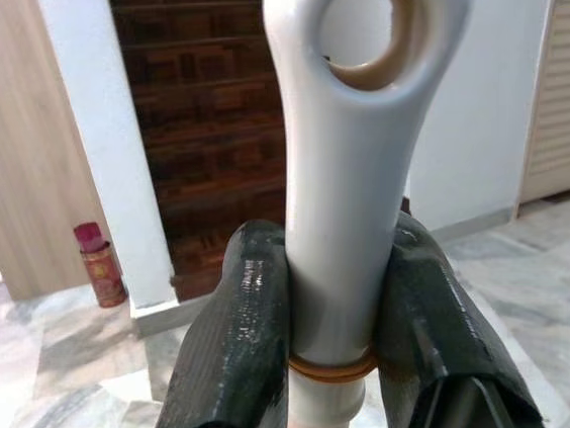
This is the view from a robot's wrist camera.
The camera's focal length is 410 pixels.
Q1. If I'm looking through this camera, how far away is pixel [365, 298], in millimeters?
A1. 77 mm.

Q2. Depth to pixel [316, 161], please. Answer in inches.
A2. 2.5 in.

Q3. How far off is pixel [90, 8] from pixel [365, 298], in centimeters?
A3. 113.8 cm.

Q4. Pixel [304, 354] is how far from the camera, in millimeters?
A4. 85 mm.

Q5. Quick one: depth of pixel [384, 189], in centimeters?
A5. 6.8 cm.

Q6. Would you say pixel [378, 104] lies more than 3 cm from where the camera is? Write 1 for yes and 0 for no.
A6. 1

